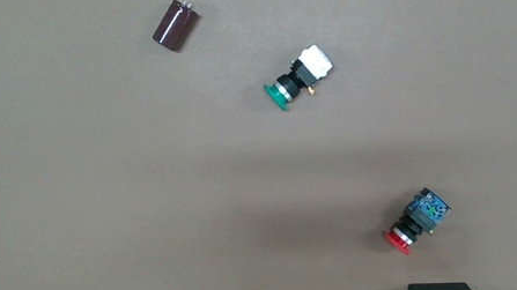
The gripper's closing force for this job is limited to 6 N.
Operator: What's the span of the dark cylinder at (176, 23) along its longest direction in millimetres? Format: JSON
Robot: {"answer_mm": 53}
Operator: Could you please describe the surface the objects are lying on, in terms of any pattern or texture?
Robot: Plain and smooth, with no pattern
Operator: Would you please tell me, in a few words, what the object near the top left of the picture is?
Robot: A dark brown cylindrical component
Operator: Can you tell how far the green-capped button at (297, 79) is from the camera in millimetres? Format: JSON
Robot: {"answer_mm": 505}
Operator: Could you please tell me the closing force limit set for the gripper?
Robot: 6 N
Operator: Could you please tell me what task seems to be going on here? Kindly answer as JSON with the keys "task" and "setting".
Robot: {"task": "apparently picking up or sorting small parts", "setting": "a plain flat surface"}
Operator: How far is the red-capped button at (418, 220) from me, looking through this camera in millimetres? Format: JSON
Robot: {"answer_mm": 524}
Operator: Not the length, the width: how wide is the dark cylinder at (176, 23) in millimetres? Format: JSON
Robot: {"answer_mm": 35}
